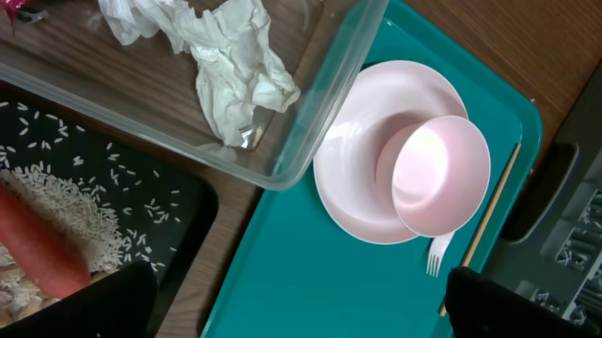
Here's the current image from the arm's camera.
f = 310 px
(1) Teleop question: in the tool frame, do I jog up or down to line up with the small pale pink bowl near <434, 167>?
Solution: down
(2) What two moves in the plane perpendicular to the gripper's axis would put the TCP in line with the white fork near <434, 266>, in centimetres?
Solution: right 15.9, down 19.3
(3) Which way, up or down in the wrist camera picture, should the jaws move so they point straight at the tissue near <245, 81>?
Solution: up
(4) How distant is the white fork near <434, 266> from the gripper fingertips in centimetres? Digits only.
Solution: 32.5
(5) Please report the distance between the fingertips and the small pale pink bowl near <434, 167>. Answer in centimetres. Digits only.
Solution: 29.3
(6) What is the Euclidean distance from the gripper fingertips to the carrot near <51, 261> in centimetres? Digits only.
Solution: 23.0
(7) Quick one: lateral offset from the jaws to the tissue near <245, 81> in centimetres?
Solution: left 4.7
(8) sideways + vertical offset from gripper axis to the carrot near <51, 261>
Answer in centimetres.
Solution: left 18.7, down 8.8
